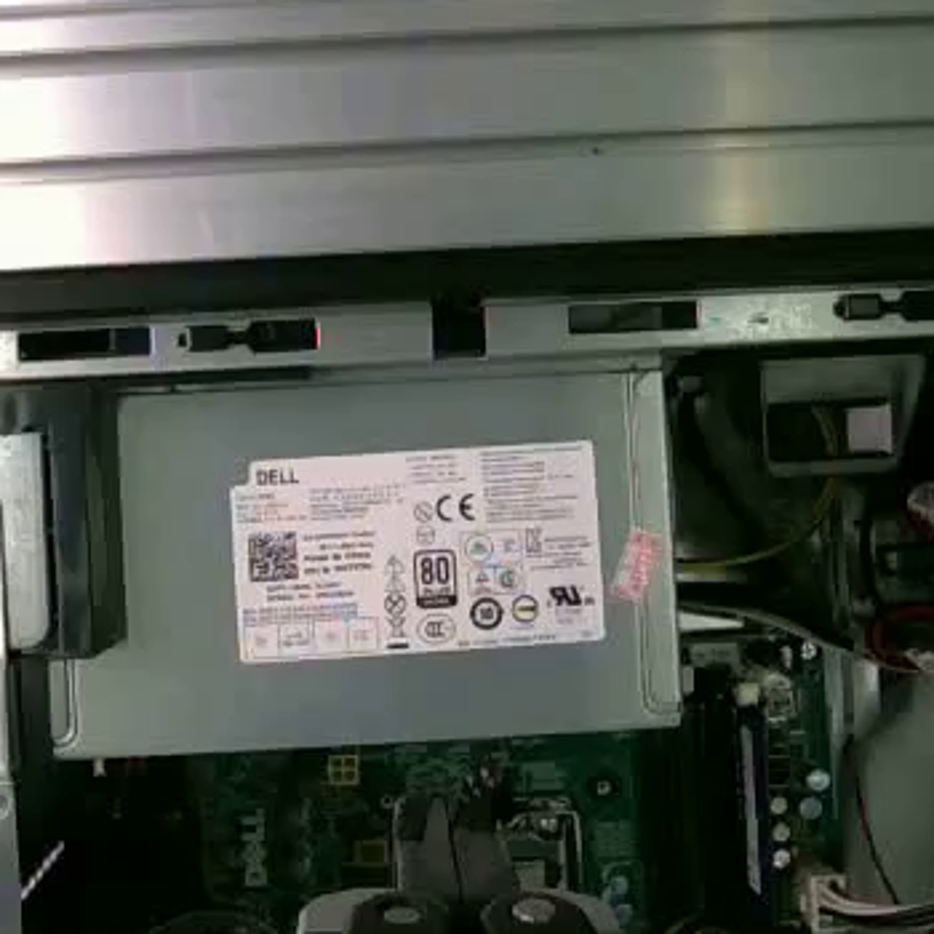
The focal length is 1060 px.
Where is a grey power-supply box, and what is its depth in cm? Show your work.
Pixel: (374, 559)
Edge pixels: (127, 571), (668, 542)
Size in pixels = sqrt((668 - 127)^2 + (571 - 542)^2) = 542 px
Physical size: about 11.4 cm
Depth = focal length * physical size / size in pixels = 1060 * 11.4 / 542 = 22.3 cm
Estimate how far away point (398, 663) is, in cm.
22.2
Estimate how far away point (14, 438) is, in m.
0.21
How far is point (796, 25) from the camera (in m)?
0.39
